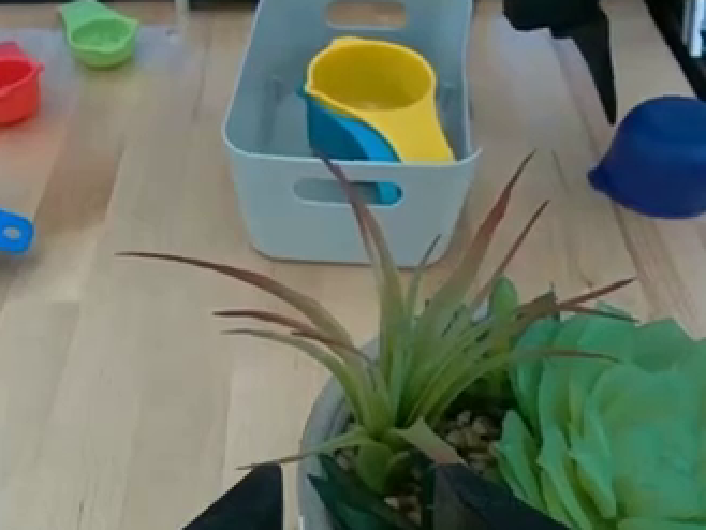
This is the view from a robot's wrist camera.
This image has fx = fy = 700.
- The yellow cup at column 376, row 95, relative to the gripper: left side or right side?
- Right.
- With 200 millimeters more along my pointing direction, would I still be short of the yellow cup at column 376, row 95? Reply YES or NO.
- YES.
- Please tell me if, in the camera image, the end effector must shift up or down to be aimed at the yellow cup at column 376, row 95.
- Up.
